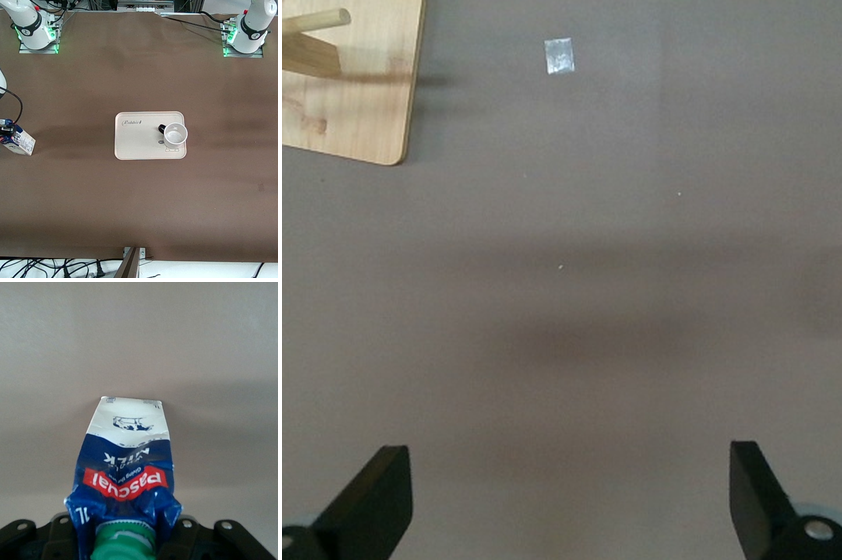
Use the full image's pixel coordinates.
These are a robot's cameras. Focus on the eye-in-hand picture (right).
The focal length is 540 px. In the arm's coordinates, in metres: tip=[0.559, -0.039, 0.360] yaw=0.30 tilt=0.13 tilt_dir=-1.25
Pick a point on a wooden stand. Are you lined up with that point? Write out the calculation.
Wooden stand: at (326, 56)
Going straight down, the gripper lands at: (595, 234)
Gap right in the image: about -0.225 m
Gap up in the image: about 0.164 m
Image right, in the arm's axes = (cos(yaw), sin(yaw)) = (cos(0.30), sin(0.30)) = (0.955, 0.296)
Image up, in the arm's axes = (-sin(yaw), cos(yaw)) = (-0.296, 0.955)
Move = gap right * image right + gap up * image up = -0.225 * (0.955, 0.296) + 0.164 * (-0.296, 0.955) = (-0.263, 0.090) m
Goal = tip + move = (0.559, -0.039) + (-0.263, 0.090) = (0.296, 0.051) m
Length of the move = sqrt((-0.263)^2 + 0.090^2) = 0.278 m
Lined up (within 0.02 m)? 0.278 >= 0.02, so no
